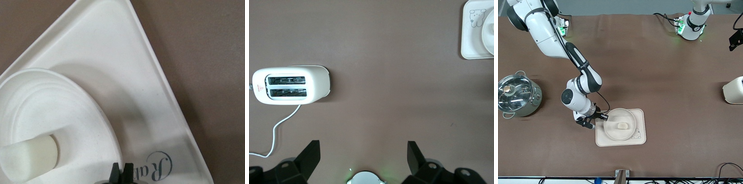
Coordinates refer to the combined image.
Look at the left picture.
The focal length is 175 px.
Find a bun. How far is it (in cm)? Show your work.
Pixel: (28, 157)
Edges: (24, 140), (35, 177)
Span in pixels = √((35 − 24)² + (177 − 140)²) = 39 px
Real span ≈ 4.2 cm
Distance from the camera = focal length × real span ÷ span in pixels = 175 × 4.2 ÷ 39 = 18.8 cm
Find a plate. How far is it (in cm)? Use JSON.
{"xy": [48, 108], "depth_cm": 20.5}
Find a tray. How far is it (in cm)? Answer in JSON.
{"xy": [138, 112], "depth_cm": 16.6}
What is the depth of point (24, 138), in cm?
22.9
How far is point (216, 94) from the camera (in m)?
0.138
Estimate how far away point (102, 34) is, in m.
0.168
